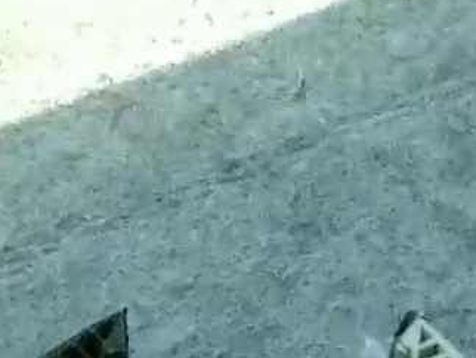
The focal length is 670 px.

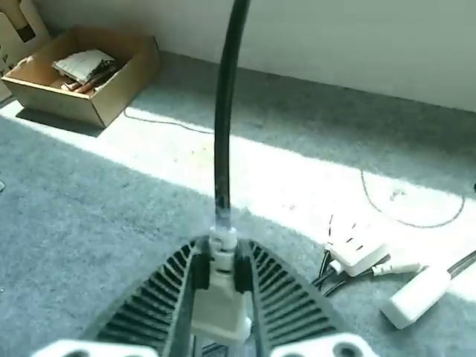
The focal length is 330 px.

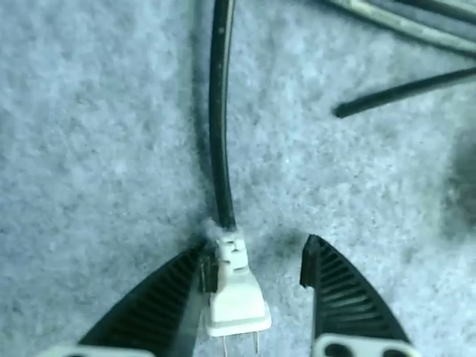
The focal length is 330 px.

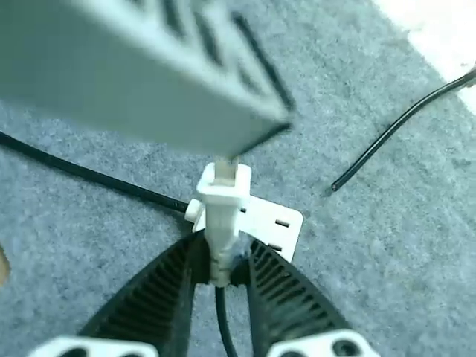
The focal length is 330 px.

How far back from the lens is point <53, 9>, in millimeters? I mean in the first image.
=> 336 millimeters, roughly.
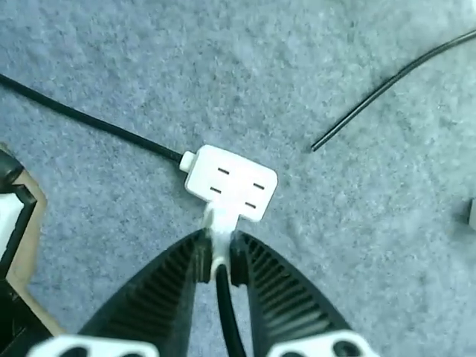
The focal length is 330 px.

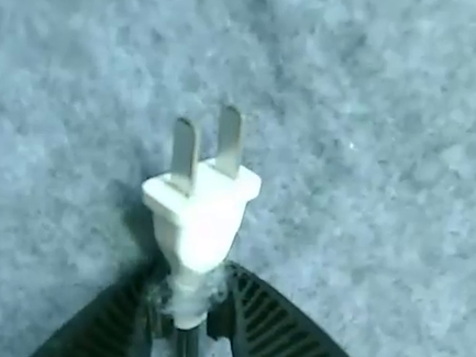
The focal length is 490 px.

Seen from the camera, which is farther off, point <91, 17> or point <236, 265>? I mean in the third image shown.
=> That would be point <236, 265>.
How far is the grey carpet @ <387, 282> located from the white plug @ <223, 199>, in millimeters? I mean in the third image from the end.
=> Around 124 millimeters, point to point.
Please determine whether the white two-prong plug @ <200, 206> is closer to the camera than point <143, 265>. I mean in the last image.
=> Yes.
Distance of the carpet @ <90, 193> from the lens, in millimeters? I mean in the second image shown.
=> It's 367 millimeters away.
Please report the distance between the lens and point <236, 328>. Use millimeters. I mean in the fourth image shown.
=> Point <236, 328> sits about 159 millimeters away.
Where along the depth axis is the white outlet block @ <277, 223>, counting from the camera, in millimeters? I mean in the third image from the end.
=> The white outlet block @ <277, 223> sits about 160 millimeters away.
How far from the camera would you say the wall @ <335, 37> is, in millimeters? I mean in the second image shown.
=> Somewhere near 410 millimeters.
